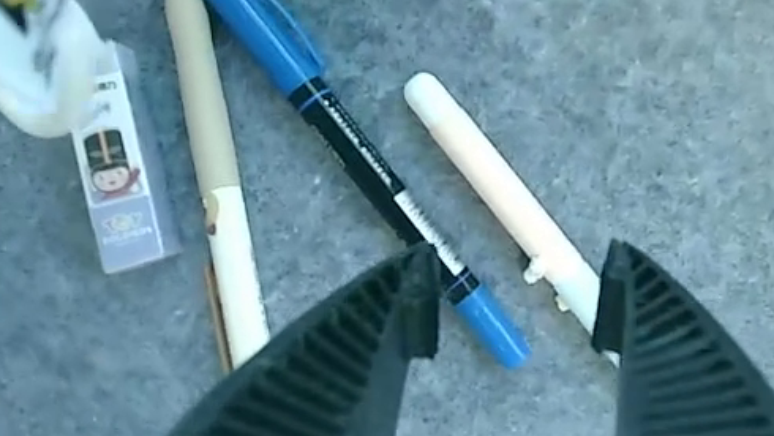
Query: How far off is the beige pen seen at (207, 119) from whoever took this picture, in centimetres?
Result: 19.8 cm.
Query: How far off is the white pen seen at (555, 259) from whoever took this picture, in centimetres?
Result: 20.1 cm.
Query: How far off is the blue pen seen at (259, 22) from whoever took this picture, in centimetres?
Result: 20.1 cm.
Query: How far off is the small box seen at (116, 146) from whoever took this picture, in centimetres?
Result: 19.0 cm.
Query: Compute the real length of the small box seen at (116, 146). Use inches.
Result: 2.1 in.
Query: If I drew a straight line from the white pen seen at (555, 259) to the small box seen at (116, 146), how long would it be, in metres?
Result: 0.122 m.
